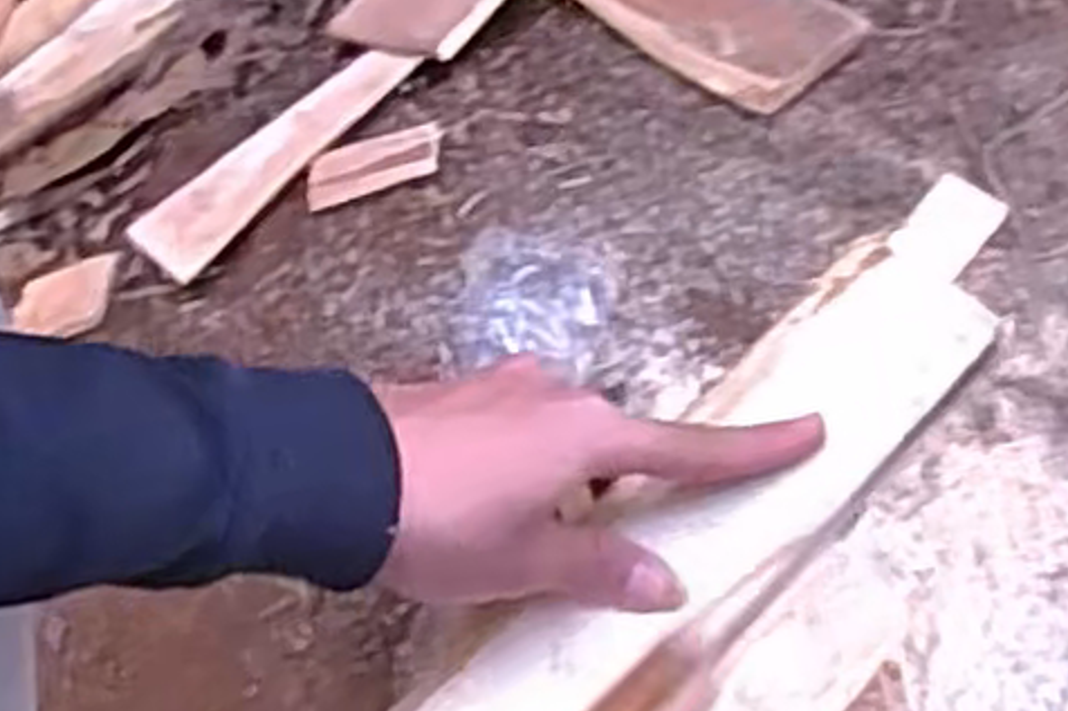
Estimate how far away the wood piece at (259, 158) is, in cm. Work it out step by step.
Edge pixels: (151, 261), (407, 56)
Physical span: about 18.6 cm
Span in pixels = sqrt((407 - 151)^2 + (261 - 56)^2) = 328 px
Focal length: about 1580 px
Depth = focal length * physical span / span in pixels = 1580 * 18.6 / 328 = 89.6 cm
